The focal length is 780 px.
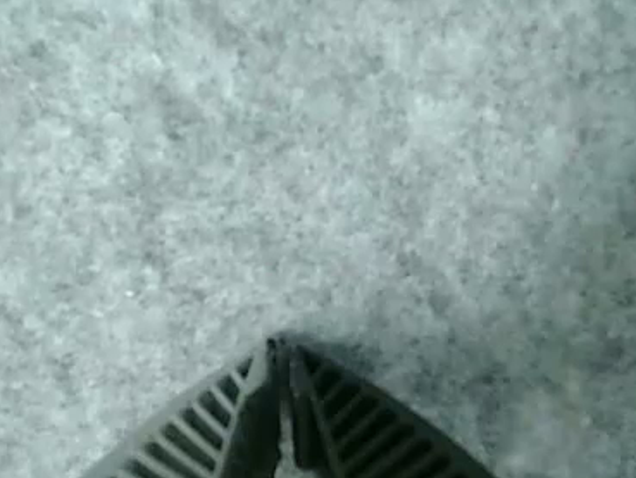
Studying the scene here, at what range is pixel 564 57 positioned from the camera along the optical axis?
112 mm

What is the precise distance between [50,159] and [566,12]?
0.254 ft

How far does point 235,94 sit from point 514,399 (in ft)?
0.209

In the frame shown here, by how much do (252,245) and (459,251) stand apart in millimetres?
32

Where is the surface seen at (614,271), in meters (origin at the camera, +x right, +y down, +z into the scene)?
(0.045, 0.005, 0.117)

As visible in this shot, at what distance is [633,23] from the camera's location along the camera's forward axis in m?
0.110

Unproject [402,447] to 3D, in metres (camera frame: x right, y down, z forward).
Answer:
(0.011, 0.027, 0.099)

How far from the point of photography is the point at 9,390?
0.409ft

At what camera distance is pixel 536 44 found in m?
0.112

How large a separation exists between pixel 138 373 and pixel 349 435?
0.039 meters

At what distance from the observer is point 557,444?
0.123 metres

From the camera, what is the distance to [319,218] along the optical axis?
0.386 ft

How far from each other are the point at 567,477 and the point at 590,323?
26 millimetres

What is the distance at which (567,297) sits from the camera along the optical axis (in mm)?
118

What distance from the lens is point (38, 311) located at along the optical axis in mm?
122

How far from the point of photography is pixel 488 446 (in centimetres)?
12.4

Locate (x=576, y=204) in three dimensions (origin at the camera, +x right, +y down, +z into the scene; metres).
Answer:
(0.039, -0.005, 0.115)

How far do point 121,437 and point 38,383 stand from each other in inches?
0.61
